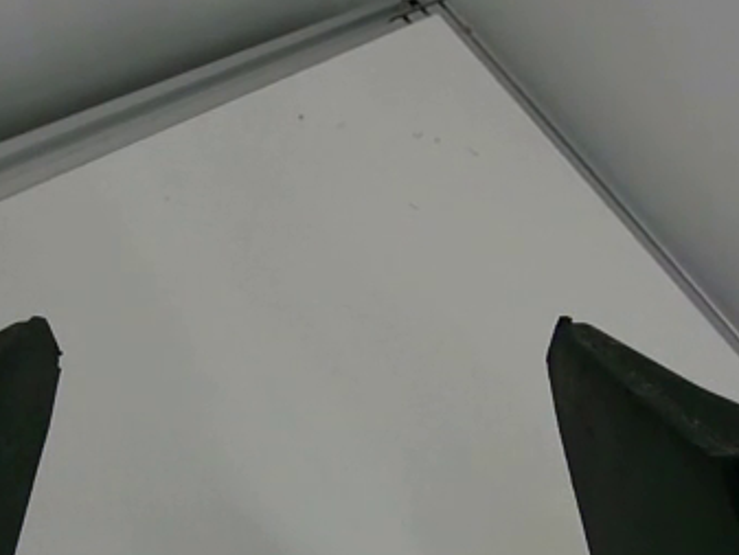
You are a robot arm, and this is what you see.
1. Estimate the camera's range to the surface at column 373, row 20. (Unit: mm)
751 millimetres
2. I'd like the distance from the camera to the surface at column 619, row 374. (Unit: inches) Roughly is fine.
5 inches
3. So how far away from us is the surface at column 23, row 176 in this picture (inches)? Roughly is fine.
19 inches
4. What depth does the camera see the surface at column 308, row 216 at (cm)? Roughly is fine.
56 centimetres
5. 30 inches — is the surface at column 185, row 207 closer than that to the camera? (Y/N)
Y
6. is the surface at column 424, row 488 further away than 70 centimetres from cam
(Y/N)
N
